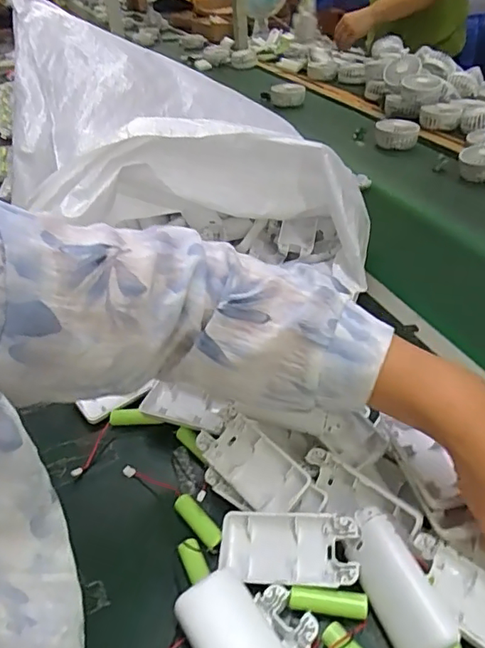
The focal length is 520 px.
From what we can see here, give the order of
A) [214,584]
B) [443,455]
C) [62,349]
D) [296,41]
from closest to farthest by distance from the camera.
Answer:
[62,349], [214,584], [443,455], [296,41]

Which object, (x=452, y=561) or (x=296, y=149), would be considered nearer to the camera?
(x=452, y=561)

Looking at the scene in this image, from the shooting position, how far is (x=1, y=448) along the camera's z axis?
240 millimetres

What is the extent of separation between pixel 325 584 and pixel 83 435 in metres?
0.25

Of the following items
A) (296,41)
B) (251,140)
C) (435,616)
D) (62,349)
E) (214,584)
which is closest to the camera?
(62,349)

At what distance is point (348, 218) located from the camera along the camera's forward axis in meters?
0.56

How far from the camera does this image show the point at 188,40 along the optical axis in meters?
2.02

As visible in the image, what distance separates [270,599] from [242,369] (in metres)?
0.15

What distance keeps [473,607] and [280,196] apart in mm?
425

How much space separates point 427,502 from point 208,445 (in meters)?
0.17

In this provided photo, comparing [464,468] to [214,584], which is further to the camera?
[214,584]

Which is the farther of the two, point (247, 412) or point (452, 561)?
point (247, 412)

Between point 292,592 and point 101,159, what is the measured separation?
412 millimetres

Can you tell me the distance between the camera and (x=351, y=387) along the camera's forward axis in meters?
0.33

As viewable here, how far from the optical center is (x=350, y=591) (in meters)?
0.34

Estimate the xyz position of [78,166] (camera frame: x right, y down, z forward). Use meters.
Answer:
(-0.157, -0.151, 0.501)

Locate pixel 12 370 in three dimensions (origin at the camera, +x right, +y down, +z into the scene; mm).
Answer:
(-118, 24, 271)

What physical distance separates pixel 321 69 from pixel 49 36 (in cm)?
101.7

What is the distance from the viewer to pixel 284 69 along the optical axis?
1.53m

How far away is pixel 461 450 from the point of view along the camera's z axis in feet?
0.98

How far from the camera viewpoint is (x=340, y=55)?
1.57m

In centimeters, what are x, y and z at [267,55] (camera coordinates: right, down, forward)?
(8.3, -85.6, 162.7)

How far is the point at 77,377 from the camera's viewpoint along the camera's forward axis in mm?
303
